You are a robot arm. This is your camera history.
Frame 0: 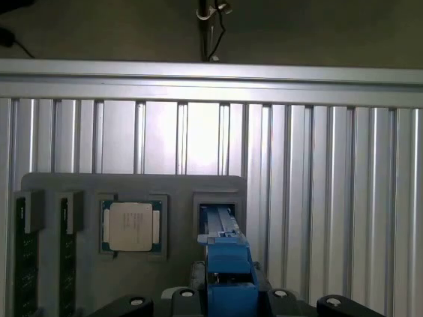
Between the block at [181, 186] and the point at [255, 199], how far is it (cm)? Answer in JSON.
{"result_cm": 7}

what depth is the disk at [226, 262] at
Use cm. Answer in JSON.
{"result_cm": 11}

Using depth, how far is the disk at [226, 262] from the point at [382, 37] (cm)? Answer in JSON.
{"result_cm": 131}

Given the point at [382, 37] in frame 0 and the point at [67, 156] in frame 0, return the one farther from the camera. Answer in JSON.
{"result": "point at [382, 37] in frame 0"}

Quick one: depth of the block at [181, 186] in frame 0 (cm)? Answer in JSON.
{"result_cm": 27}

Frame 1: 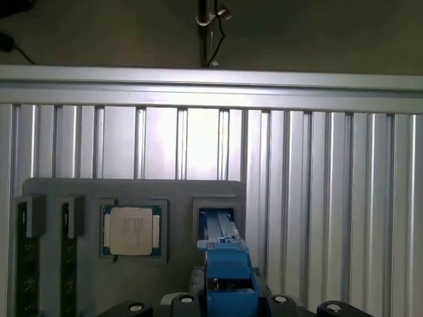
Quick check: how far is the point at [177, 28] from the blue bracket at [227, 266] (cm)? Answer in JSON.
{"result_cm": 114}

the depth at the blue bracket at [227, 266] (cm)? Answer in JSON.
{"result_cm": 11}

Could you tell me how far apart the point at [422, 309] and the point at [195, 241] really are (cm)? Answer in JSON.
{"result_cm": 23}

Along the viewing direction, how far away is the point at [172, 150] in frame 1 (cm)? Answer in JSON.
{"result_cm": 28}

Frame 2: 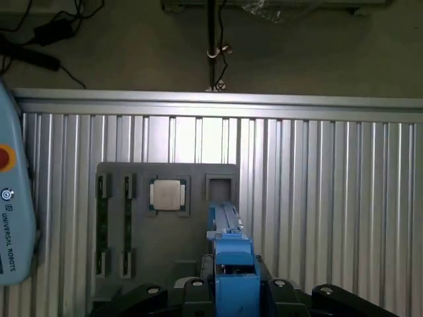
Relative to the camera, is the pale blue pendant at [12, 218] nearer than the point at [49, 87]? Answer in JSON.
{"result": true}

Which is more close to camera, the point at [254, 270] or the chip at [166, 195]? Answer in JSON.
{"result": "point at [254, 270]"}

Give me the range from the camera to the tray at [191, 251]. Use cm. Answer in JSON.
{"result_cm": 37}

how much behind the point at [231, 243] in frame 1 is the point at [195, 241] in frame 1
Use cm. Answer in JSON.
{"result_cm": 14}

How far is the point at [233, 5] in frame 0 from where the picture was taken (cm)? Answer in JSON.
{"result_cm": 110}

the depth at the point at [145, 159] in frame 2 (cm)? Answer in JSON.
{"result_cm": 38}

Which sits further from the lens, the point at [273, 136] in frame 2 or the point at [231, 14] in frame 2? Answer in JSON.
{"result": "point at [231, 14] in frame 2"}

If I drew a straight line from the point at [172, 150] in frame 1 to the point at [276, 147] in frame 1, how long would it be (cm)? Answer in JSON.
{"result_cm": 10}

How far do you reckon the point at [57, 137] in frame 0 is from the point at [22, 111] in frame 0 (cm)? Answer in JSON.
{"result_cm": 4}

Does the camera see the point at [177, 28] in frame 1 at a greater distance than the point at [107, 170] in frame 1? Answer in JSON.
{"result": true}

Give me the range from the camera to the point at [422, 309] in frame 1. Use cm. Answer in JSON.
{"result_cm": 28}

